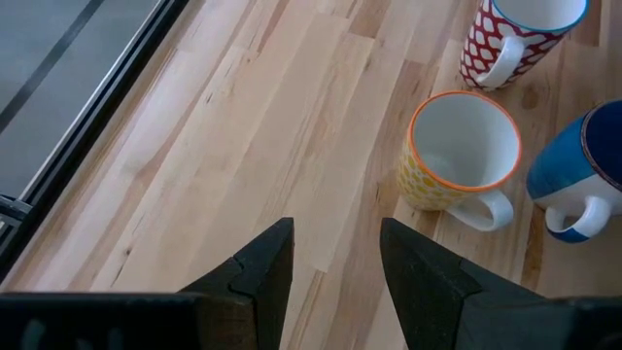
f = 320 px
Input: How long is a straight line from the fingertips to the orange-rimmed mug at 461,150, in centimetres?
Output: 24.3 cm
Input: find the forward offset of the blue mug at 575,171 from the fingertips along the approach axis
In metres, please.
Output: 0.142 m
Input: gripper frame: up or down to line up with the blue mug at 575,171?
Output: down
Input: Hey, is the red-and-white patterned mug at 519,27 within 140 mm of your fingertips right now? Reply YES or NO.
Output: NO
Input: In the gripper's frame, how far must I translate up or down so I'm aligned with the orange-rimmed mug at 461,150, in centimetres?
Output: down by 2.4 cm
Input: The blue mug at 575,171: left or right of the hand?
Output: right
